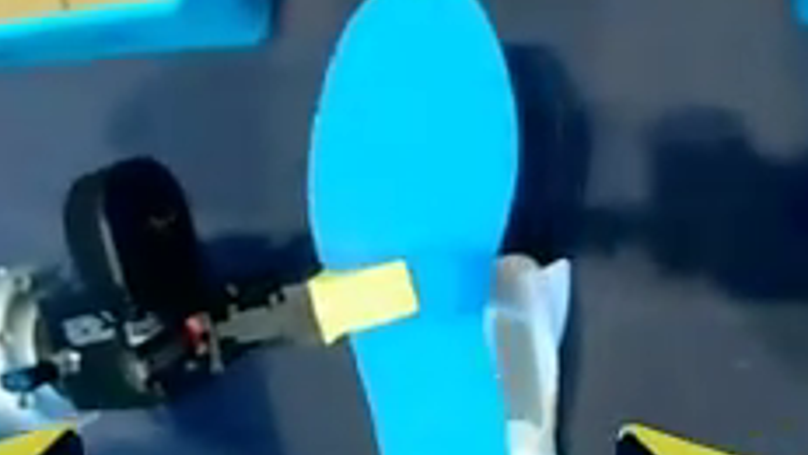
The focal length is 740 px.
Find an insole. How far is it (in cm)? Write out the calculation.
Pixel: (414, 148)
Endpoints: (320, 255), (494, 255)
Span in the image = 494 - 320 = 174 px
Physical span: about 7.4 cm
Depth = focal length * physical span / span in the image = 740 * 7.4 / 174 = 31.5 cm
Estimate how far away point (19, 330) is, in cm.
33.7
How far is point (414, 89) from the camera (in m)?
0.31
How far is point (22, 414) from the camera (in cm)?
34.0
